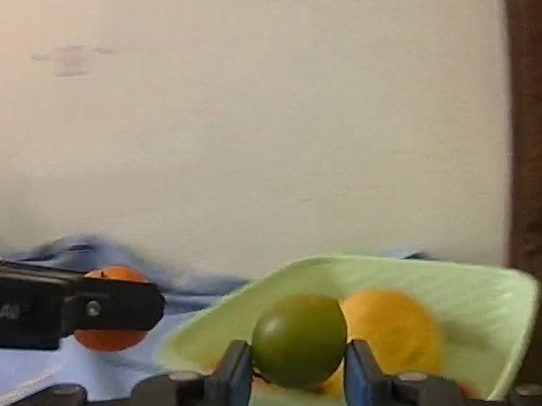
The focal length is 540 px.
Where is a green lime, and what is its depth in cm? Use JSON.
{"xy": [298, 340], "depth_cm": 13.6}
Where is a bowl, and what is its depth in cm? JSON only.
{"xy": [496, 301], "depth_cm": 30.3}
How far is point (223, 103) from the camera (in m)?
0.38
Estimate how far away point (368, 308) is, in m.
0.26
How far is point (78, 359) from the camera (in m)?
0.34
